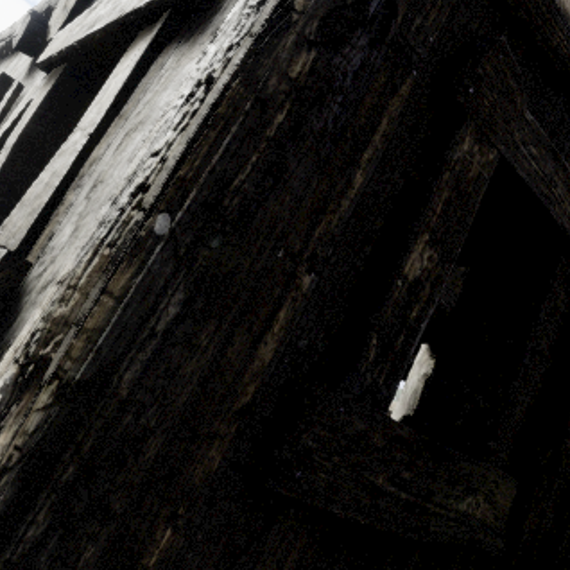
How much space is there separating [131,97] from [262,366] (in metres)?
0.94

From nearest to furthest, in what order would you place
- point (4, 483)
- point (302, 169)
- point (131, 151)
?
1. point (4, 483)
2. point (302, 169)
3. point (131, 151)

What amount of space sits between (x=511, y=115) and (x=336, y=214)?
2.65 feet

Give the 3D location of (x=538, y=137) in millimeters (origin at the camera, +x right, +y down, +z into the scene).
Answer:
(930, -538, 2152)

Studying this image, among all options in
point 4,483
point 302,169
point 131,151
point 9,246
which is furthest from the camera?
point 9,246

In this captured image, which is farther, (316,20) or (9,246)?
(9,246)

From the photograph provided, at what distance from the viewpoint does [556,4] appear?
2.09 metres

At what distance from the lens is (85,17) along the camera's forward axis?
2.44 m

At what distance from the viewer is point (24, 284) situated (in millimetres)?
1515

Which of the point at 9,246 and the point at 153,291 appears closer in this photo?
the point at 153,291

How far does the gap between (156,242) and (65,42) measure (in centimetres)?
171

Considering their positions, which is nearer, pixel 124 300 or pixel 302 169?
pixel 124 300

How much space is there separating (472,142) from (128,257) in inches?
47.7

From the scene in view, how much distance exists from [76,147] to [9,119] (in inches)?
58.0

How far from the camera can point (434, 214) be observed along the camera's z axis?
177 cm

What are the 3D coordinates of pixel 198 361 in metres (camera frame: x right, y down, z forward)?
(-0.19, 0.17, 1.23)

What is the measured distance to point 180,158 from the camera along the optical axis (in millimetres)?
1291

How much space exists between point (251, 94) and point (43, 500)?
960mm

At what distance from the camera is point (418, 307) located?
1755 millimetres

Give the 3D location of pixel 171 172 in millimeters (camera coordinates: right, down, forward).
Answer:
(-253, -244, 1279)

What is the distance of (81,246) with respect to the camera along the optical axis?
129cm

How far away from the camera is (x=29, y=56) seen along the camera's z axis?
360 centimetres

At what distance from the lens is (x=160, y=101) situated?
156cm
